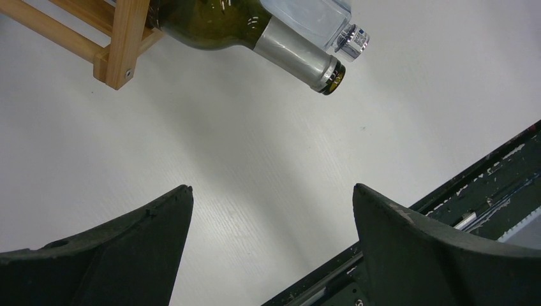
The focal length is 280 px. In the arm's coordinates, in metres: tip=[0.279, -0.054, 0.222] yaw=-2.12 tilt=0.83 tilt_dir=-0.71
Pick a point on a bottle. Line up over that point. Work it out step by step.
Bottle: pixel (318, 18)
Where the gripper would land: (245, 157)
Gap right in the picture ≈ 0.068 m
Gap up in the picture ≈ 0.142 m
Picture right, in the arm's axes = (cos(yaw), sin(yaw)) = (cos(-2.12), sin(-2.12)) = (-0.522, -0.853)
Picture up, in the arm's axes = (-sin(yaw), cos(yaw)) = (0.853, -0.522)
Move = gap right * picture right + gap up * picture up = 0.068 * (-0.522, -0.853) + 0.142 * (0.853, -0.522) = (0.086, -0.132) m
New position = tip + move = (0.279, -0.054) + (0.086, -0.132) = (0.365, -0.186) m
Length of the move = sqrt(0.086^2 + (-0.132)^2) = 0.158 m
Lined up before the move (within 0.02 m)? 0.158 >= 0.02, so no
